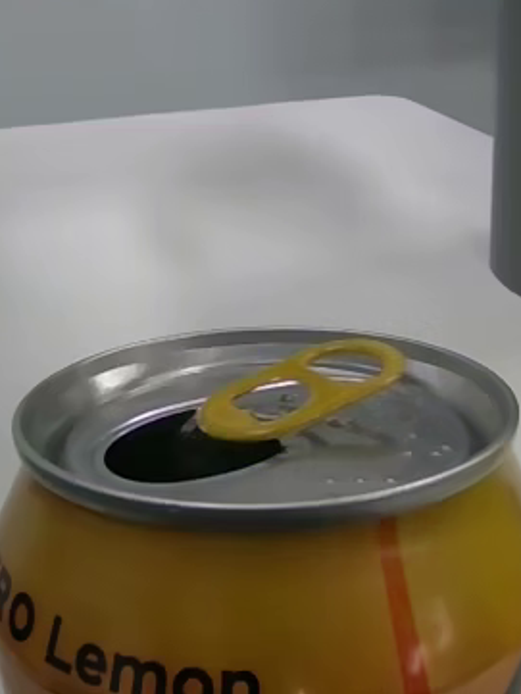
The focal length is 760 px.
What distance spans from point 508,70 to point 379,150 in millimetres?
341

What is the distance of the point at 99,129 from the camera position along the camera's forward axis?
84.1cm

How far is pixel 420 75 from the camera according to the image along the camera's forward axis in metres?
1.718

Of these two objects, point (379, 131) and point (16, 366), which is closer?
point (16, 366)

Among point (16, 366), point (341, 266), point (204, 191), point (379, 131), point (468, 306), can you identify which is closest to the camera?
point (16, 366)

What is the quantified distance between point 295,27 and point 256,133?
883mm

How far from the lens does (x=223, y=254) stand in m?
0.517

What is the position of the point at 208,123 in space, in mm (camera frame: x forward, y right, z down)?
(875, -57, -244)

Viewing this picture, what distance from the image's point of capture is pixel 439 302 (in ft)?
1.443

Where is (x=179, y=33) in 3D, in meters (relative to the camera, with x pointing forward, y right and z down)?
(1.545, -0.155, -0.599)

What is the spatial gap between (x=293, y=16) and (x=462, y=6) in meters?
0.372

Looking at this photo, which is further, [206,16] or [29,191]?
[206,16]

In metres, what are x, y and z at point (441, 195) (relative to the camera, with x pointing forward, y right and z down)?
(0.621, 0.145, -0.120)

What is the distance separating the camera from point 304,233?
21.65 inches

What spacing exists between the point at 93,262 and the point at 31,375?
0.147 m

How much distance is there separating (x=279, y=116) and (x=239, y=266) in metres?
0.455

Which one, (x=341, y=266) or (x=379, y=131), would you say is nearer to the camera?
(x=341, y=266)

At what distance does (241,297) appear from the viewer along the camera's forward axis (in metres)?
0.454

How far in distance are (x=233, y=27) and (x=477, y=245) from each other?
47.38 inches

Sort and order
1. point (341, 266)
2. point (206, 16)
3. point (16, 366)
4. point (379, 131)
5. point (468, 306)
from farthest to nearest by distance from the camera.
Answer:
point (206, 16) → point (379, 131) → point (341, 266) → point (468, 306) → point (16, 366)

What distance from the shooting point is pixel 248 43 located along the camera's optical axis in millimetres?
1590

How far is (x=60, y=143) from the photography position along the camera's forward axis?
2.583 ft

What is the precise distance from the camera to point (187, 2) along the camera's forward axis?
5.001ft
